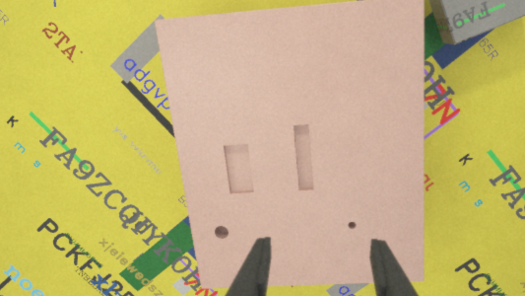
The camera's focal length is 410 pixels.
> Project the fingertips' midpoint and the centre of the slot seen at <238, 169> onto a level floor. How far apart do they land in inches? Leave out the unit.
2
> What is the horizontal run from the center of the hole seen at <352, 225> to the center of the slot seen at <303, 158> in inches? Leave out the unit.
2
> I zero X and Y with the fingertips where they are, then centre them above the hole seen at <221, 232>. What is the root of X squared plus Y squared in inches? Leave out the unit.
3
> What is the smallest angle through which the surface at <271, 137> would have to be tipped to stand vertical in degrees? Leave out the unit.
90
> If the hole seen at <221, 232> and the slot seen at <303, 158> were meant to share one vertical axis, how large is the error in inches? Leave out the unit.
3
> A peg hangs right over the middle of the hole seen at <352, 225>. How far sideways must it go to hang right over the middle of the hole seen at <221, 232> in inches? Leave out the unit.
3
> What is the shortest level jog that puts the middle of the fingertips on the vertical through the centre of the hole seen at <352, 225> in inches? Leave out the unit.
2
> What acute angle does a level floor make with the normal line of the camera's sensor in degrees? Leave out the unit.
70
